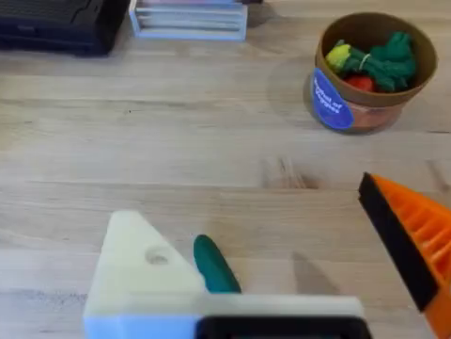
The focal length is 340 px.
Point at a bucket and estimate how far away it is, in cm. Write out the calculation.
Location: (353, 111)
Edge pixels: (322, 36), (404, 104)
Span in pixels = √((404 − 322)² + (104 − 36)²) = 107 px
True span ≈ 13.2 cm
Distance from the camera = focal length × true span / span in pixels = 340 × 13.2 / 107 = 41.9 cm
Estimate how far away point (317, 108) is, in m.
0.470
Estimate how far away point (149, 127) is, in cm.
49.4
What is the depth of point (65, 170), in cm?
46.7
